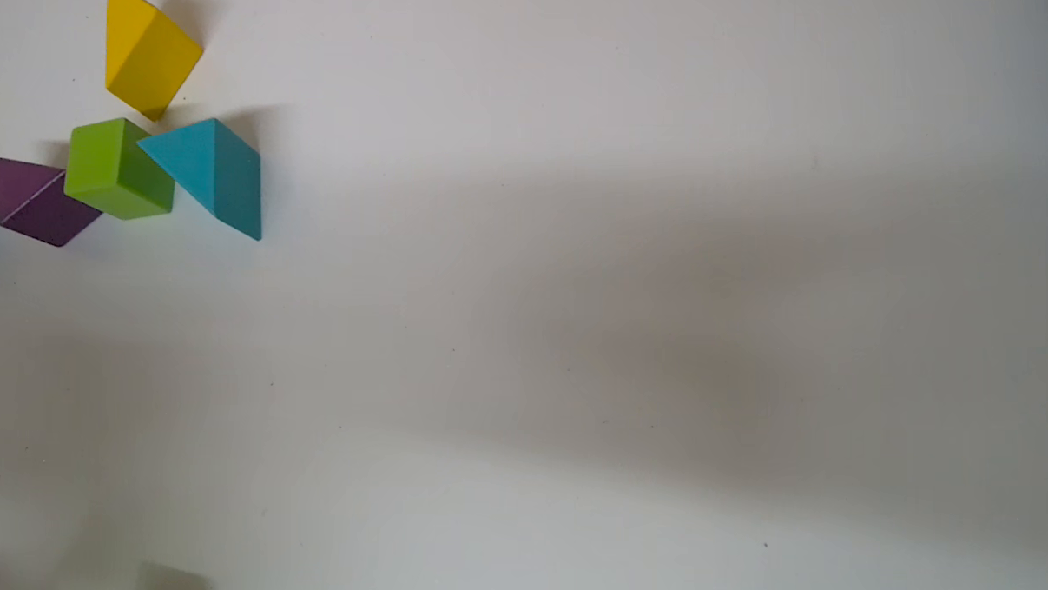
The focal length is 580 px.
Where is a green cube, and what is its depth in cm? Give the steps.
Pixel: (118, 182)
Edges: (115, 216), (128, 122)
Apparent span = √((128 − 115)² + (216 − 122)²) = 95 px
True span ≈ 4.0 cm
Distance = focal length × true span ÷ apparent span = 580 × 4.0 ÷ 95 = 24.4 cm
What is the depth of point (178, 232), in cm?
26.8
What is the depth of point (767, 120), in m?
0.208
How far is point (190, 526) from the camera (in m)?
0.235
